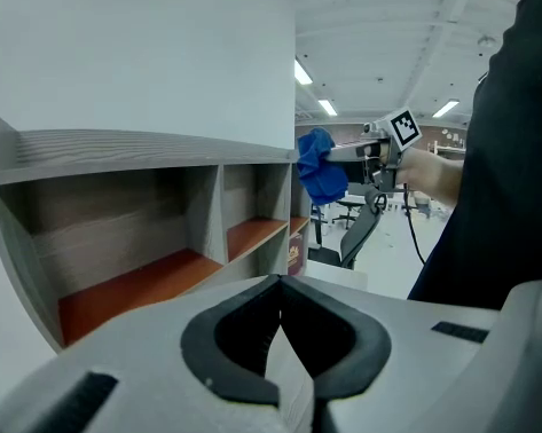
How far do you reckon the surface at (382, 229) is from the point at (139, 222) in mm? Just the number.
3734

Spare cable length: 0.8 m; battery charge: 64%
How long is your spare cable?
Your spare cable is 0.8 m long.

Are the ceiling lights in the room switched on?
Yes, the ceiling lights are on.

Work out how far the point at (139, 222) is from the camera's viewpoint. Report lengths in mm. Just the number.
300

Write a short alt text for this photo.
A wide-angle view past a black-tipped gripper shows a grey shelving unit and a person holding another gripper in a bright room.

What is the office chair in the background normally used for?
Sitting on

